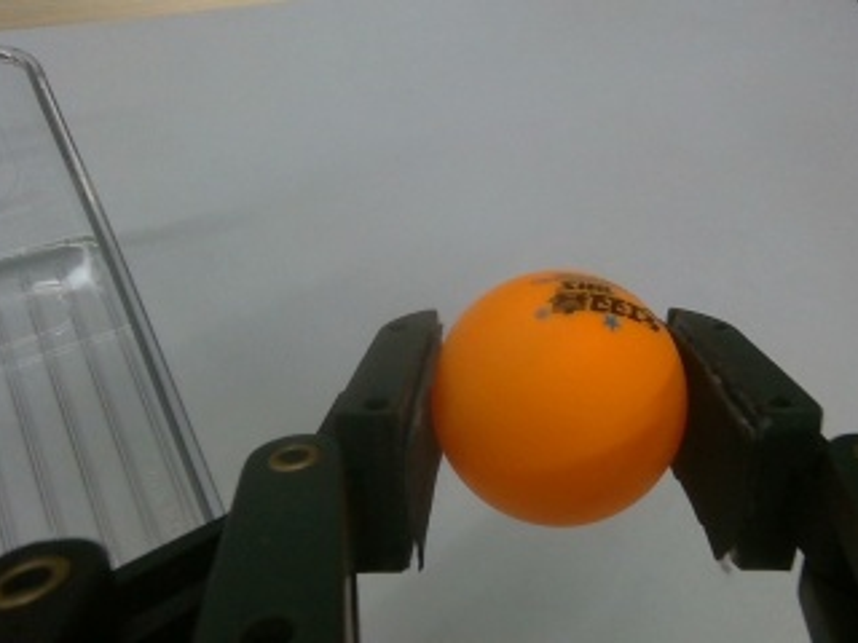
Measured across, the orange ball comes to 3 cm.
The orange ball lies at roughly 7 cm from the camera.
